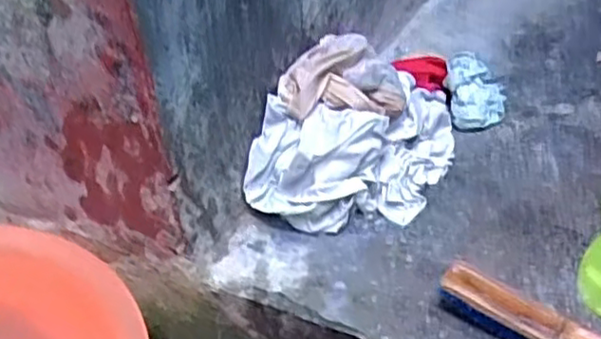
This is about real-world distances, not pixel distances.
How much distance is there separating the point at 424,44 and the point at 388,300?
2.090 feet

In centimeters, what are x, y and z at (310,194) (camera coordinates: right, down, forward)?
(1.1, 2.7, 74.2)

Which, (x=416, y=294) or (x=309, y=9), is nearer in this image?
(x=416, y=294)

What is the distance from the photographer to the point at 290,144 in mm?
771

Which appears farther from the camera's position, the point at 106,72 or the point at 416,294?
the point at 416,294

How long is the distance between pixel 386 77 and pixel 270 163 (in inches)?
7.09

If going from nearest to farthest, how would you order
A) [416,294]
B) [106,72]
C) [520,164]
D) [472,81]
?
[106,72], [416,294], [520,164], [472,81]

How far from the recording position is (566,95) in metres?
0.952

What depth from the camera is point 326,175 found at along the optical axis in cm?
75.6

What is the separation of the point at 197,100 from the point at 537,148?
444mm

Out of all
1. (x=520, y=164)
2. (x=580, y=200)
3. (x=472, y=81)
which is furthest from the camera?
(x=472, y=81)

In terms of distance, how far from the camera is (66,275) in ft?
2.364

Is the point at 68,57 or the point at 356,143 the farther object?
the point at 356,143

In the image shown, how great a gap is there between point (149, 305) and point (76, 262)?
10.6 cm

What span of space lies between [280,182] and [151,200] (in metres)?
0.150

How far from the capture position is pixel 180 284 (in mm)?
725

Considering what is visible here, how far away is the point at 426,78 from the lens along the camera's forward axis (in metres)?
0.948

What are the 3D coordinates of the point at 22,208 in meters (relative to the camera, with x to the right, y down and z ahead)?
(-0.336, 0.047, 0.832)

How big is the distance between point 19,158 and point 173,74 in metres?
0.258

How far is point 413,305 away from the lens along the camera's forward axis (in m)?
0.668

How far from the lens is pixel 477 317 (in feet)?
2.035

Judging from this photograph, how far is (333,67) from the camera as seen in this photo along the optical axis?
2.611 feet

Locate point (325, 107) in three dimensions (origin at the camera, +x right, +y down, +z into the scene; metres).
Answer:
(0.029, -0.071, 0.794)
